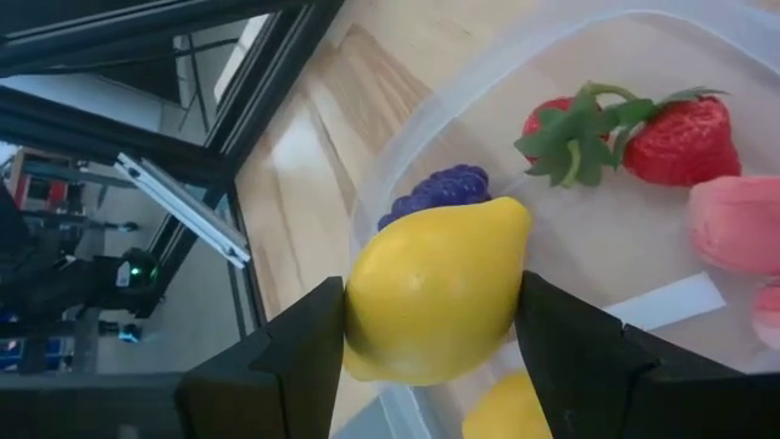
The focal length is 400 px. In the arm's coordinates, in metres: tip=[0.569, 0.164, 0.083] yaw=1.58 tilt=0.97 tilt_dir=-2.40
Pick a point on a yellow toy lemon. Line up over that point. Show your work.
Yellow toy lemon: at (435, 290)
Where the gripper would land: (430, 289)
Error right in the image ≈ 0.015 m
Error up in the image ≈ -0.003 m
Image right, in the arm's axes = (cos(yaw), sin(yaw)) = (cos(1.58), sin(1.58)) = (-0.009, 1.000)
Image up, in the arm's axes = (-sin(yaw), cos(yaw)) = (-1.000, -0.009)
Move = error right × image right + error up × image up = 0.015 × (-0.009, 1.000) + (-0.003) × (-1.000, -0.009) = (0.003, 0.015) m
Target = tip + move = (0.569, 0.164) + (0.003, 0.015) = (0.572, 0.179) m
Distance to move = √(0.003² + 0.015²) = 0.015 m
Already lined up (within 0.02 m)? 0.015 < 0.02, so yes
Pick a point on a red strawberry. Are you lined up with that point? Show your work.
Red strawberry: at (664, 134)
Where the gripper would land: (430, 289)
Error right in the image ≈ 0.053 m
Error up in the image ≈ 0.050 m
Image right, in the arm's axes = (cos(yaw), sin(yaw)) = (cos(1.58), sin(1.58)) = (-0.009, 1.000)
Image up, in the arm's axes = (-sin(yaw), cos(yaw)) = (-1.000, -0.009)
Move = error right × image right + error up × image up = 0.053 × (-0.009, 1.000) + 0.050 × (-1.000, -0.009) = (-0.050, 0.053) m
Target = tip + move = (0.569, 0.164) + (-0.050, 0.053) = (0.519, 0.217) m
Distance to move = √((-0.050)² + 0.053²) = 0.073 m
Lined up (within 0.02 m)? 0.073 ≥ 0.02, so no
